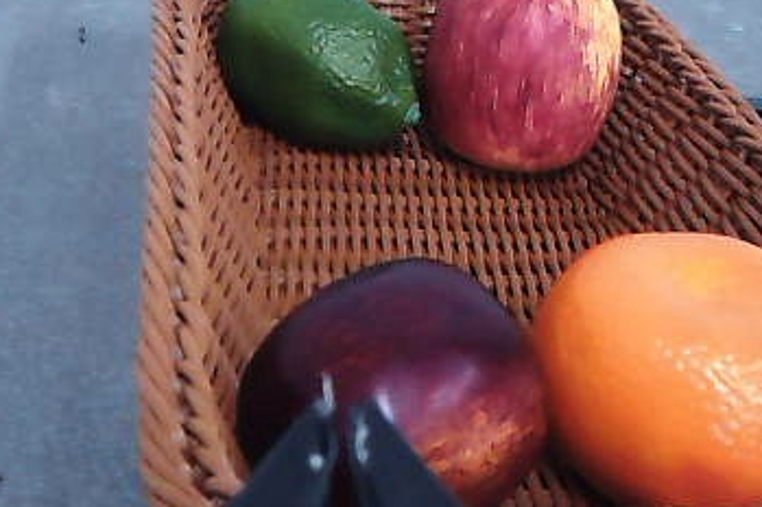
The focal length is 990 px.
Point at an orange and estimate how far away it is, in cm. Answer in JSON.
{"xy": [697, 370], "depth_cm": 21.5}
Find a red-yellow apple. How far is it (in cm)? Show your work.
Pixel: (522, 75)
Endpoints: (427, 62), (617, 88)
Span in pixels = √((617 − 427)² + (88 − 62)²) = 192 px
Physical span ≈ 6.8 cm
Depth = focal length × physical span / span in pixels = 990 × 6.8 / 192 = 35.1 cm
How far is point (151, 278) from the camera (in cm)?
22.0
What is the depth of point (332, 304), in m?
0.215
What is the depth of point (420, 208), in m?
0.355
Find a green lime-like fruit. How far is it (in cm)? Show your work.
Pixel: (317, 62)
Endpoints: (220, 16), (419, 116)
Span in pixels = √((419 − 220)² + (116 − 16)²) = 223 px
Physical span ≈ 8.2 cm
Depth = focal length × physical span / span in pixels = 990 × 8.2 / 223 = 36.4 cm
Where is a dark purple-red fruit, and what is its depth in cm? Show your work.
Pixel: (402, 374)
Endpoints: (259, 349), (541, 404)
Span in pixels = √((541 − 259)² + (404 − 349)²) = 287 px
Physical span ≈ 6.2 cm
Depth = focal length × physical span / span in pixels = 990 × 6.2 / 287 = 21.4 cm
